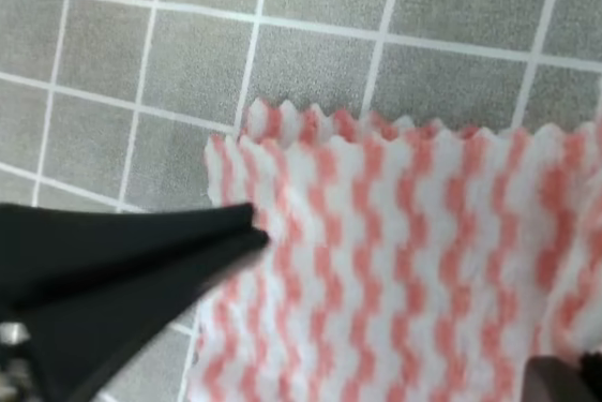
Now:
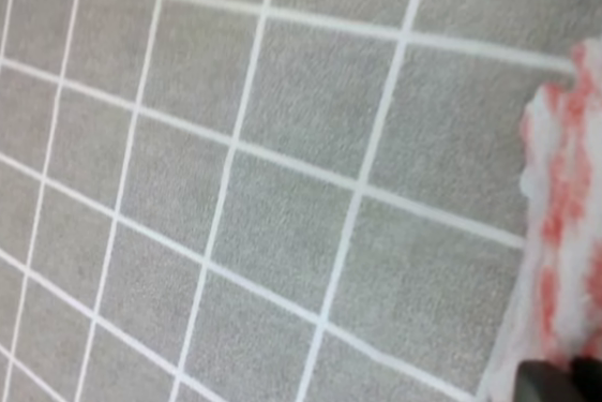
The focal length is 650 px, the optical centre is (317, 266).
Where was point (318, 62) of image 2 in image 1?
[88, 123]
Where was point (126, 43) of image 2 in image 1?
out of view
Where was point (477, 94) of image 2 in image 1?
[178, 145]
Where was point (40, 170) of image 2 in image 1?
out of view
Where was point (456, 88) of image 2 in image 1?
[168, 141]
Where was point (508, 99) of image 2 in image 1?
[194, 147]
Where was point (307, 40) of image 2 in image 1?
[80, 108]
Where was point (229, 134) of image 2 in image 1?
[34, 172]
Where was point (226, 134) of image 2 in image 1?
[32, 172]
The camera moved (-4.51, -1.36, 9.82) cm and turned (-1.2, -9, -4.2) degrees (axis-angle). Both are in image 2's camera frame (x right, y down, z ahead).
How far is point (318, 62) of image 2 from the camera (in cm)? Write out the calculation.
Same point in image 1: (88, 123)
Lens distortion: small
Without the rotation = (88, 123) rotated by (1.2, 9, 4.2) degrees = (208, 102)
Shift in x = 208 − 318 = -110 px
Pixels from centre = 208 − 317 = -109 px
Depth = (focal length × move right − pixels from centre × move ahead) ÷ shift = (650 × (-4.51) − (-109) × 9.82) ÷ (-110) = (-2931.5 − (-1070.38)) ÷ (-110) = -1861.12 ÷ (-110) = 16.9 cm
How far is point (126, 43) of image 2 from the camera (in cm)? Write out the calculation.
Same point in image 1: out of view, so can't triangulate
Estimated depth ≈ 22.0 cm
